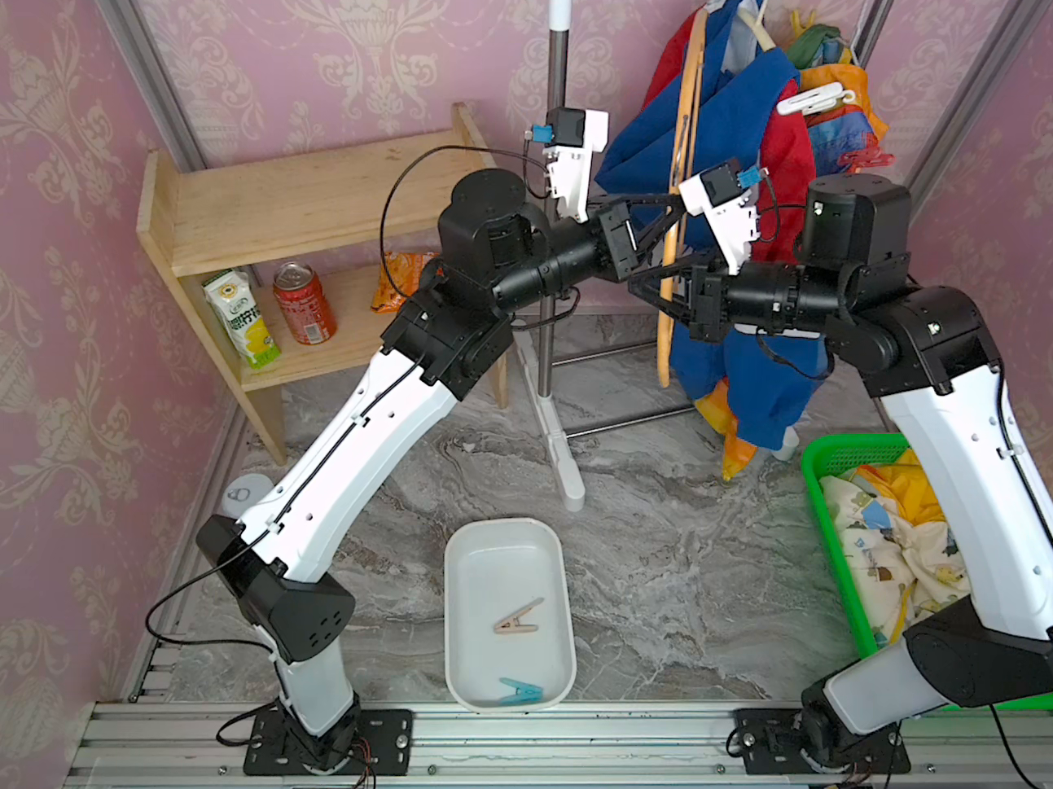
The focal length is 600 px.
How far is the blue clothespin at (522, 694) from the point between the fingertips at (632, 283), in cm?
55.2
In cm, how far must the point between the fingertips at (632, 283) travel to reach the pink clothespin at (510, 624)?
51.3
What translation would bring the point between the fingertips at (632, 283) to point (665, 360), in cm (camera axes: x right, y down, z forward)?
4.0, 7.5, 3.0
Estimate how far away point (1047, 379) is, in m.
0.792
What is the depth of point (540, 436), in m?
1.035
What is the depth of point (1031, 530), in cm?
40.0
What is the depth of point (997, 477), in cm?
40.6
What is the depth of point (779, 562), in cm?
90.5
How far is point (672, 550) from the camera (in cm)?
91.6
